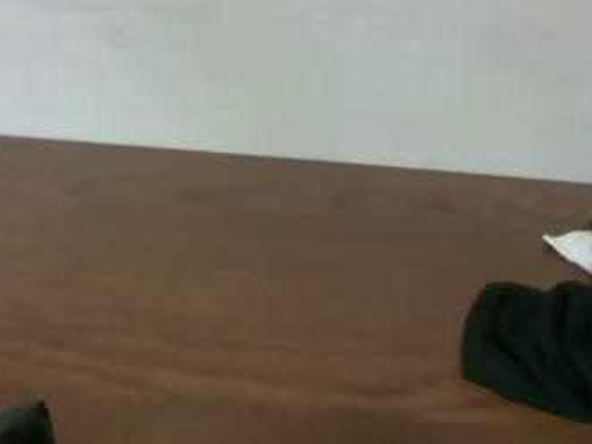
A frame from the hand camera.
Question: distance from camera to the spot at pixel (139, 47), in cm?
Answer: Measured from the camera, the spot at pixel (139, 47) is 57.0 cm away.

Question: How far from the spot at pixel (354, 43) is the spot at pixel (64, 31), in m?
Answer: Straight-line distance, the spot at pixel (64, 31) to the spot at pixel (354, 43): 0.276 m.

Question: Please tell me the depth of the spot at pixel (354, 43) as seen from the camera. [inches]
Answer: The camera sees the spot at pixel (354, 43) at a depth of 21.5 in.

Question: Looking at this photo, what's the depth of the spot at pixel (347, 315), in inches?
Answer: The spot at pixel (347, 315) appears at a camera distance of 15.2 in.

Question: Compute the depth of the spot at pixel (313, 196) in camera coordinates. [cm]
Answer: The distance from the camera to the spot at pixel (313, 196) is 53.9 cm.

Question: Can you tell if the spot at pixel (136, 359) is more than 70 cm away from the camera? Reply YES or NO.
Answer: NO

